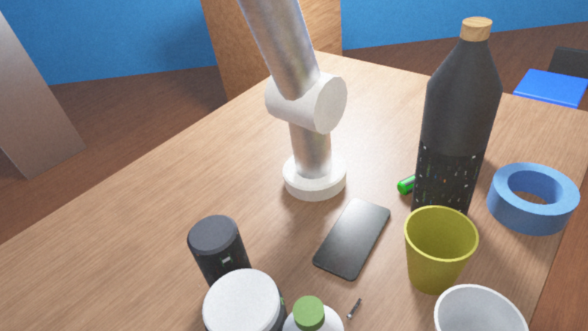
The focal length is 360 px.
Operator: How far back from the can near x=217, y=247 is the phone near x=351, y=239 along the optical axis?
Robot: 12.2 cm
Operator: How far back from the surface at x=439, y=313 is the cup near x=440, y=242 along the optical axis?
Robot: 10.9 cm
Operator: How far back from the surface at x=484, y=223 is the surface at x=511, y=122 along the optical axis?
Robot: 18.4 cm
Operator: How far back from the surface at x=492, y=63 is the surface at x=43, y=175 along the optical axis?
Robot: 176.5 cm
